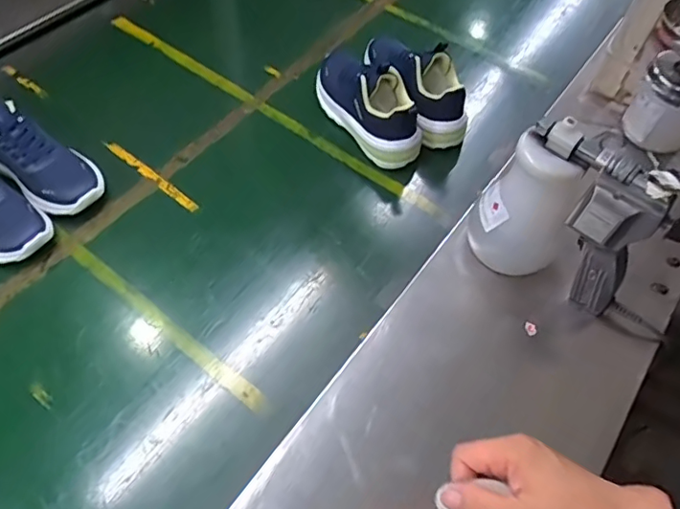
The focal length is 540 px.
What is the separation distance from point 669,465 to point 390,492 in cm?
102.8

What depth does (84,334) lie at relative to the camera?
618 mm

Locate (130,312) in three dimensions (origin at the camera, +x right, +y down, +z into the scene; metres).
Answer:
(-0.246, 0.068, 0.635)

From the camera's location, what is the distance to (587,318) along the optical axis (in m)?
0.637

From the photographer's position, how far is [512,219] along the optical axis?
60.3cm

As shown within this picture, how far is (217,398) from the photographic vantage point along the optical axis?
58.8 centimetres

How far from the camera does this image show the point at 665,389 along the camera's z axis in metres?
1.250

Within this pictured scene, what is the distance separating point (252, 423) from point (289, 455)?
0.075m

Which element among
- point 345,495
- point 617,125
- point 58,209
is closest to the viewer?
point 345,495

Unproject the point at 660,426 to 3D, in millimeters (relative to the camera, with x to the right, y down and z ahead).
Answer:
(740, 397, 1247)

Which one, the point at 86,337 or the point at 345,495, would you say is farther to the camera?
the point at 86,337

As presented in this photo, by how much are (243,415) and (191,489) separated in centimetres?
8.7

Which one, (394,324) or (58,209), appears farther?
(58,209)

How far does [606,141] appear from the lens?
1.677ft

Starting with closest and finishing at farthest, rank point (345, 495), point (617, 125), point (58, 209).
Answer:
point (345, 495), point (58, 209), point (617, 125)

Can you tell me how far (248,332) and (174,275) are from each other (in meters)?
0.122

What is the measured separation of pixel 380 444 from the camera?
1.798ft

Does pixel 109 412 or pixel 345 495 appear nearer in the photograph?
pixel 345 495

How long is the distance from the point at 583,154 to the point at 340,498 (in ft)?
1.342

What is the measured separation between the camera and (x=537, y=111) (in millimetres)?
872

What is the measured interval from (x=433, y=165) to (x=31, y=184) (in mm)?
551

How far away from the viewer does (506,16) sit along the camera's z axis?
1.058 meters

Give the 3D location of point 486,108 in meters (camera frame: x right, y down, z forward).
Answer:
(0.236, -0.236, 0.873)
